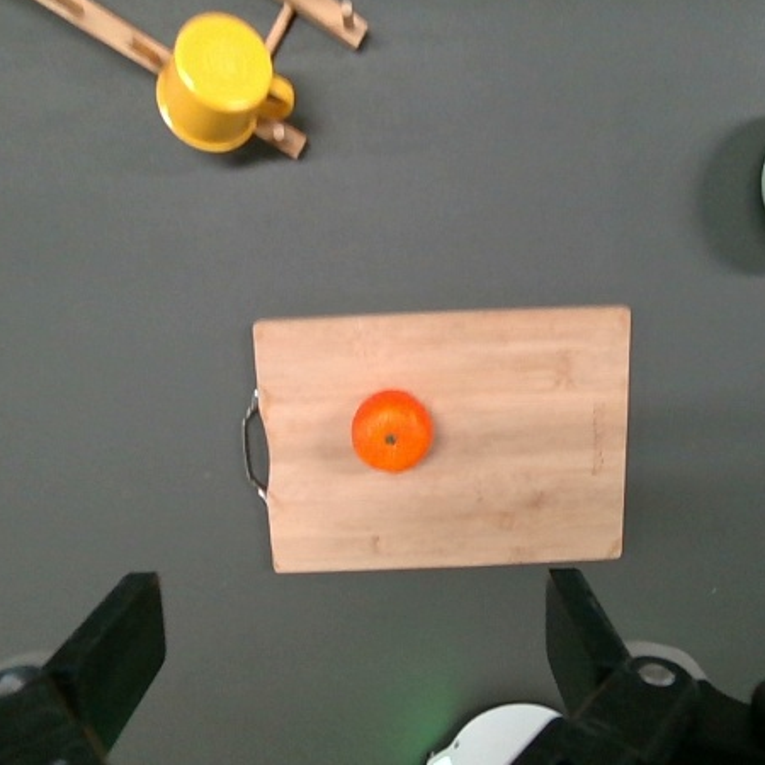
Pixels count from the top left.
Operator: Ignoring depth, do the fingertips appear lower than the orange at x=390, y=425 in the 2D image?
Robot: Yes
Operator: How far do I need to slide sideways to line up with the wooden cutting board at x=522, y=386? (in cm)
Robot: Right: 12.1cm
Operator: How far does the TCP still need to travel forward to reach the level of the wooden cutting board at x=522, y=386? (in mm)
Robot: 426mm
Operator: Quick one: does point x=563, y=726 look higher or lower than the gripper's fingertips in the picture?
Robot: Lower
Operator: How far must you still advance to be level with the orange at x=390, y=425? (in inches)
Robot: 14.7in
